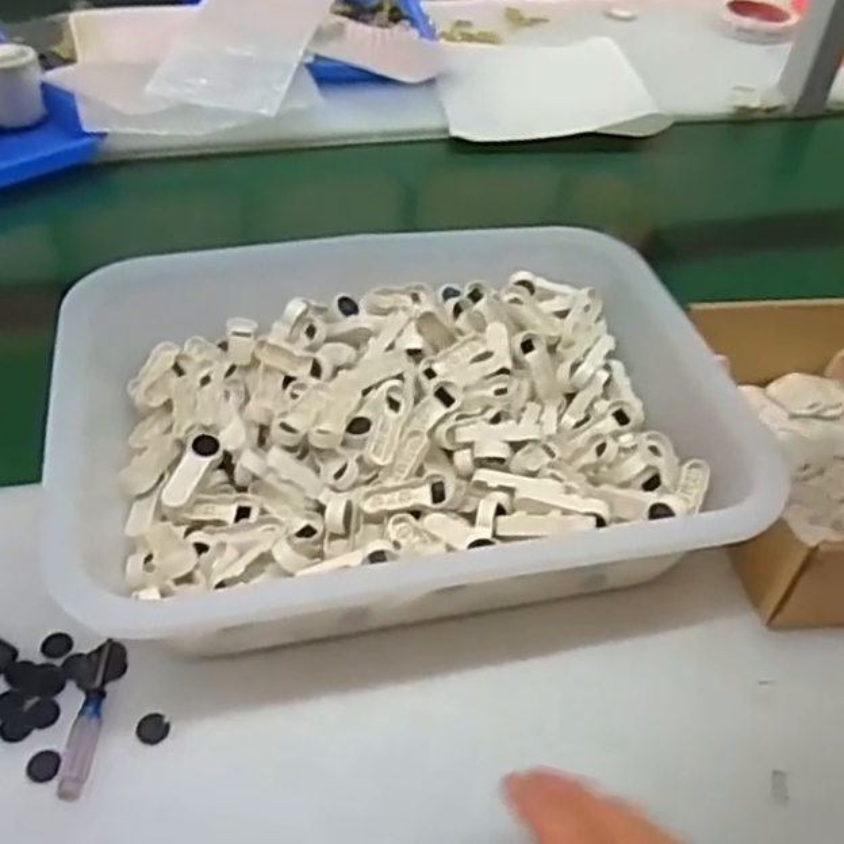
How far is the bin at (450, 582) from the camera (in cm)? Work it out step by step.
Endpoints: (42, 526), (782, 454)
Actual span ≈ 43.5 cm
Apparent span = √((782 - 42)² + (526 - 454)²) = 743 px
Focal length ≈ 880 px
Depth = focal length × actual span / apparent span = 880 × 43.5 / 743 = 51.5 cm
